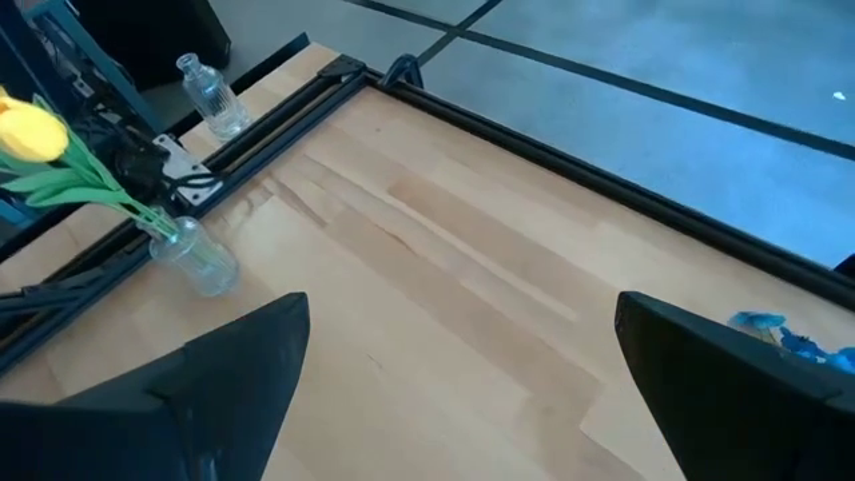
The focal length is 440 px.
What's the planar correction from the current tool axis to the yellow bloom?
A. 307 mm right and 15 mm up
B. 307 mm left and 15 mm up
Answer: B. 307 mm left and 15 mm up
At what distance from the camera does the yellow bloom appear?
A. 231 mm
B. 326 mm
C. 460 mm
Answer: B. 326 mm
